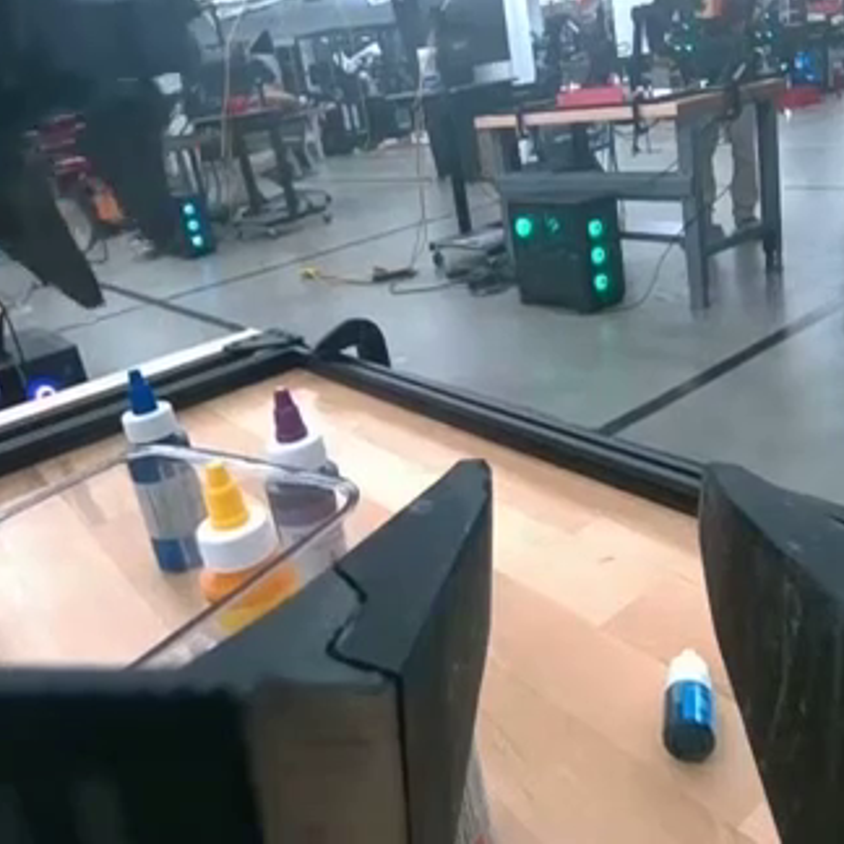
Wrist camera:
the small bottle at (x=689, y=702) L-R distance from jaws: Right by 6 cm
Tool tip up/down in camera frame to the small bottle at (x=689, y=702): Down
